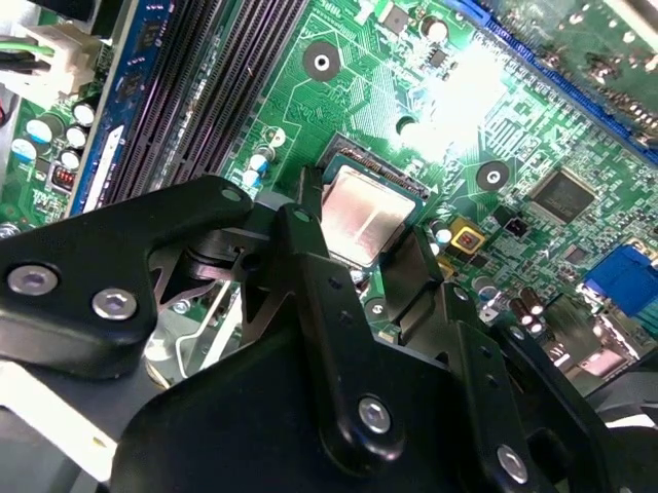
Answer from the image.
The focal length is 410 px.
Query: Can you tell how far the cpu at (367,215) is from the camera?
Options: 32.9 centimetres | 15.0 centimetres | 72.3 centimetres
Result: 15.0 centimetres
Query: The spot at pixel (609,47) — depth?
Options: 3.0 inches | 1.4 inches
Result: 3.0 inches
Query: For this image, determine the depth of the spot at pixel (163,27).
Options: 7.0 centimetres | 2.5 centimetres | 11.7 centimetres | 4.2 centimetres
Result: 11.7 centimetres
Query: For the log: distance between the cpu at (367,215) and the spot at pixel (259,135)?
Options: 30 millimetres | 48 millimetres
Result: 48 millimetres
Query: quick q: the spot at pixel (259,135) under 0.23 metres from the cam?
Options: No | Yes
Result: Yes
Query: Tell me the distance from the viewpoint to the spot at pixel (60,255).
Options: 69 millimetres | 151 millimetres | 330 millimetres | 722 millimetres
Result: 69 millimetres
